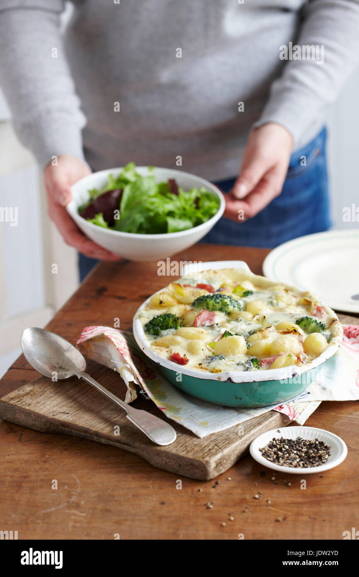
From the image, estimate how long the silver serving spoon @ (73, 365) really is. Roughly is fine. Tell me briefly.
It's about 22 cm long.
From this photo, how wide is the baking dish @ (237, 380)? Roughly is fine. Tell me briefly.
Somewhere near 20 cm.
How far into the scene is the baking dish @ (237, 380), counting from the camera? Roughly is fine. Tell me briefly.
Maybe 89 cm.
